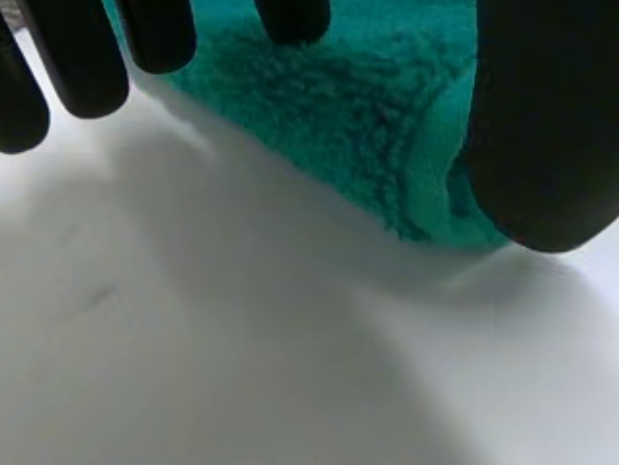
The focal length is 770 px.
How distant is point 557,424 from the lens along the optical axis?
112mm

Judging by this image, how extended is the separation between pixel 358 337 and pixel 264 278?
0.071 feet

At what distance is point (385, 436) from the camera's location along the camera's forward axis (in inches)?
4.47

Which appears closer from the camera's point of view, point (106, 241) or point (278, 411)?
point (278, 411)

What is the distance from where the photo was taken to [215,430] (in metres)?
0.117

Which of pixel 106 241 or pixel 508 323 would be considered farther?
pixel 106 241

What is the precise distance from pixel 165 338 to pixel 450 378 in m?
0.047

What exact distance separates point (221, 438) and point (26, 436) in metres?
0.032

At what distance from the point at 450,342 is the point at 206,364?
3.9 cm

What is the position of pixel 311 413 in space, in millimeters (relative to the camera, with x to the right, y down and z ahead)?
(0, 27, 117)

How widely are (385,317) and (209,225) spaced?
42mm

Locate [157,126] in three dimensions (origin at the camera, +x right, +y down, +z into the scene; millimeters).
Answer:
(-37, -26, 185)

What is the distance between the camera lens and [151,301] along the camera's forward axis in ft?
0.452

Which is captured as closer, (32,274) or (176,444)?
(176,444)

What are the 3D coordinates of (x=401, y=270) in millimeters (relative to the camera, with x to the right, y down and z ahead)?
(16, 6, 135)

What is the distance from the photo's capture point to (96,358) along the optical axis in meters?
0.130

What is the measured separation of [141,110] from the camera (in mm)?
188

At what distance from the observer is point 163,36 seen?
0.456 ft

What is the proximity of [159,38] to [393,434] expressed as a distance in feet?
0.264

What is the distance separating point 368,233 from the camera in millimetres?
143

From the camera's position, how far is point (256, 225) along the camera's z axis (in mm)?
148
